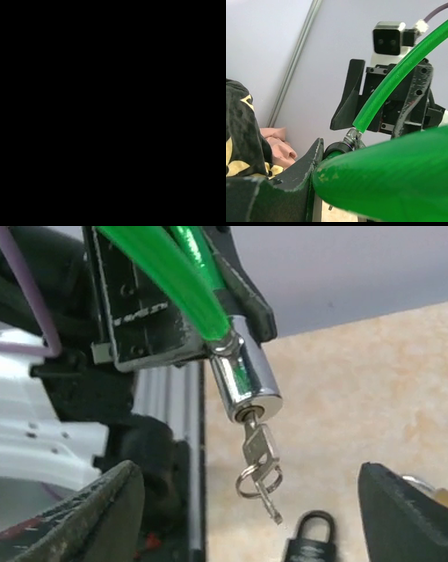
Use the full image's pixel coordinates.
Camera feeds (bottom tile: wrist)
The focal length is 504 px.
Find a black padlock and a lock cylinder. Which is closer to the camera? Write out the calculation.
Black padlock: pixel (306, 551), depth ≈ 49.9 cm
Lock cylinder: pixel (244, 373), depth ≈ 18.5 cm
Depths: 18.5 < 49.9
Closer to the camera: lock cylinder
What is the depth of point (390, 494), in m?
0.115
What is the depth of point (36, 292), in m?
0.263
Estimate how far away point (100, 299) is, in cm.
25.5
